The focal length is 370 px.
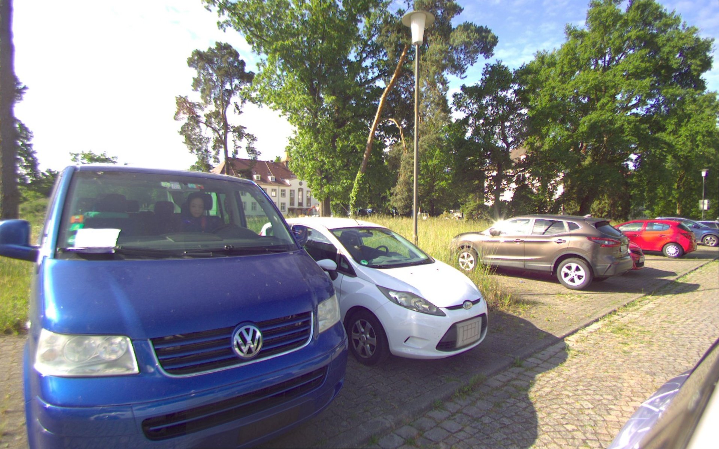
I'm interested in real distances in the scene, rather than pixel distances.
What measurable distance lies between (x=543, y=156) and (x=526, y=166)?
1846 millimetres

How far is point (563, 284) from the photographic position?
8.47 m

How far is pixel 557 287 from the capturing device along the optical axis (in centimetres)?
808

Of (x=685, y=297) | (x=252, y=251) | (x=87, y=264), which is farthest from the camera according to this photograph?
(x=685, y=297)

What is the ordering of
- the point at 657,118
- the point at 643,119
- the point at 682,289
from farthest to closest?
the point at 657,118 > the point at 643,119 > the point at 682,289

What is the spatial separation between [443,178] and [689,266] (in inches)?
2156

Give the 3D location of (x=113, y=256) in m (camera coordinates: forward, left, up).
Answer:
(2.23, 1.45, -0.21)

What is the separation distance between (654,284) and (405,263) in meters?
7.50

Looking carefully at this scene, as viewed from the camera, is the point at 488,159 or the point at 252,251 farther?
the point at 488,159

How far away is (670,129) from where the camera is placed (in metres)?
38.1

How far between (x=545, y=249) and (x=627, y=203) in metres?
61.6

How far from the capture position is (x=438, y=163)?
215ft

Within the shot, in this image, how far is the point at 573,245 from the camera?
8.09 metres

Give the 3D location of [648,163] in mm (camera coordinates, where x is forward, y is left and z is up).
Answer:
(38739, -30662, 5713)

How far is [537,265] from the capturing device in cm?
871

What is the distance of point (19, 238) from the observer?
2265 mm

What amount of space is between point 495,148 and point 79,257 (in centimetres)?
3672

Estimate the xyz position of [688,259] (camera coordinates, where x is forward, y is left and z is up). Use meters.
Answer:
(13.74, -12.36, -1.39)

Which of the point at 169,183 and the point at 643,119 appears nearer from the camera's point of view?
the point at 169,183

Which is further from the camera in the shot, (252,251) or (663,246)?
(663,246)

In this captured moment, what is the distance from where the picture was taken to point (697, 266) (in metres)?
11.7

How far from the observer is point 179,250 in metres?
2.40

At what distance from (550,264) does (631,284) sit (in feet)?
6.23
